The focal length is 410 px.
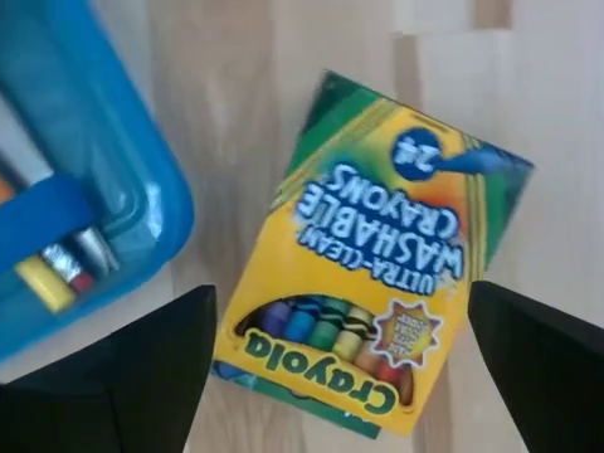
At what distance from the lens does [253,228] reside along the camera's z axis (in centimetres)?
15.9

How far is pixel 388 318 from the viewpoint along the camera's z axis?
0.414 ft

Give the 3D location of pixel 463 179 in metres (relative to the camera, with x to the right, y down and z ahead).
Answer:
(0.050, -0.014, 0.124)

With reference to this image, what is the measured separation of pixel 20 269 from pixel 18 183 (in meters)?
0.03

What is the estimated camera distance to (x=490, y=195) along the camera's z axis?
0.12m

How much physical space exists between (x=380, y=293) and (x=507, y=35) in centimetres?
10.9

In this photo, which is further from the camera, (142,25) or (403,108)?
(142,25)

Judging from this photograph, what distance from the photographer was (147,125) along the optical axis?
0.15 m

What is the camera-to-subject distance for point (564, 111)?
0.501 ft

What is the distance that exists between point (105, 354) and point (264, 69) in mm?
119

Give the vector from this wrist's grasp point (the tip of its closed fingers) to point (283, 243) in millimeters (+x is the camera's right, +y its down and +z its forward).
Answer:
(-17, -15, 18)

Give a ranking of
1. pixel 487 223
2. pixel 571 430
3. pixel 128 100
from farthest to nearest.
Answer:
pixel 128 100, pixel 487 223, pixel 571 430

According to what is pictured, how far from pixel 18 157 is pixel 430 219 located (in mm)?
152

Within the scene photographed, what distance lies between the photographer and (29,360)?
16.4cm

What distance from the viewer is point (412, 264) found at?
0.12m

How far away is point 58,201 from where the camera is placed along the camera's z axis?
147 mm

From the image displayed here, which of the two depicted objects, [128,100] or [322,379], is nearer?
[322,379]

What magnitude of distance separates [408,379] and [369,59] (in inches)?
4.50

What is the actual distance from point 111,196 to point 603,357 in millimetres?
157

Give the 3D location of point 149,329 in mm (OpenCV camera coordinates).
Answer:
(-29, 20, 78)

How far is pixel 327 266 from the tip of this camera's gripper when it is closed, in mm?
19

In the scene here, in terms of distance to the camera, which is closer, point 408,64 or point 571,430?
point 571,430

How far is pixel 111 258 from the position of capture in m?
0.16

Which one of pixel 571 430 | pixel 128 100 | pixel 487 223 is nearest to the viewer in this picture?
pixel 571 430

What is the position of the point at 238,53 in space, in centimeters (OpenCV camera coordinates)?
(-2.4, -6.5, 15.4)

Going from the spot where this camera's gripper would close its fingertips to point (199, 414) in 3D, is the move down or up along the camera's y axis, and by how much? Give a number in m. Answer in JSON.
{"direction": "down", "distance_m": 0.056}

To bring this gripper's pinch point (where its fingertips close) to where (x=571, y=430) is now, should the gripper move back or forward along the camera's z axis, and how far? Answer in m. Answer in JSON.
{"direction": "back", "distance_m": 0.038}
